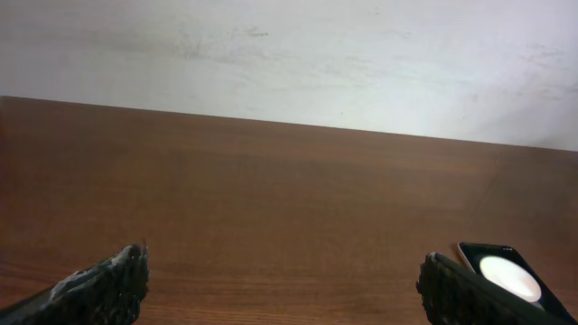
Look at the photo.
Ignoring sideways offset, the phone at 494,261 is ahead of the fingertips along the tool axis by 0.18 m.
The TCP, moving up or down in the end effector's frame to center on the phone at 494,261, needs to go 0.18 m down.
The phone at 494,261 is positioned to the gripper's right.
